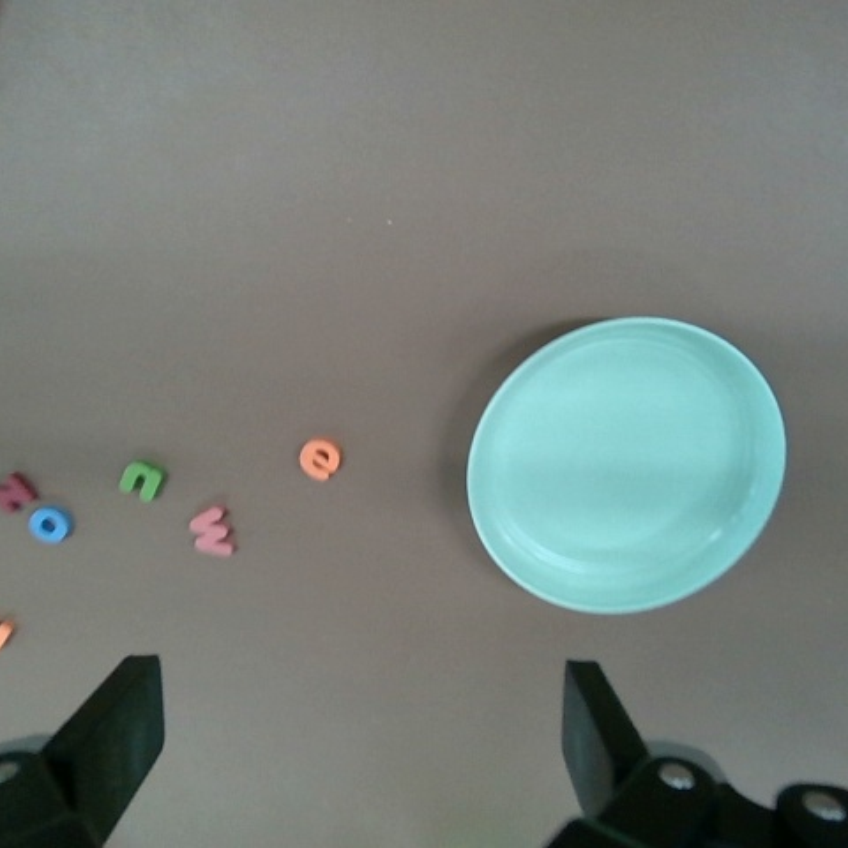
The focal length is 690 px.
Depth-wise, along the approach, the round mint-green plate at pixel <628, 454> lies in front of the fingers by 28.1 centimetres.
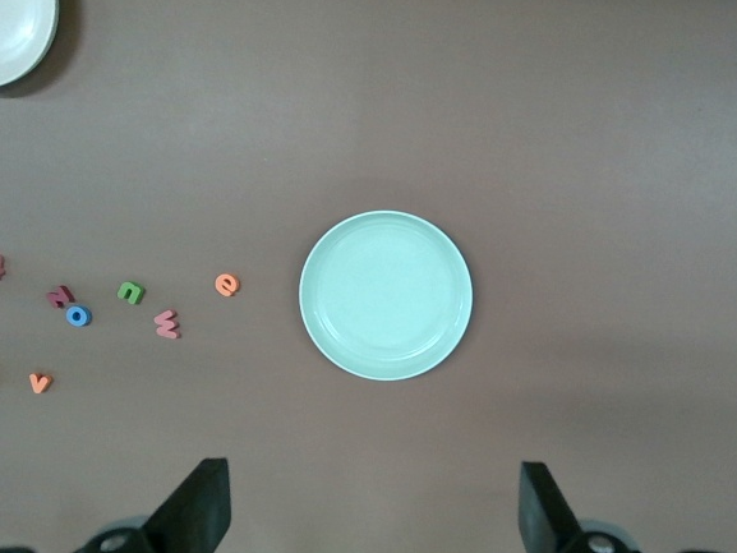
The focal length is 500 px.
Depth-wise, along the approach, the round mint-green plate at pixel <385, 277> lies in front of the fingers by 42.6 centimetres.
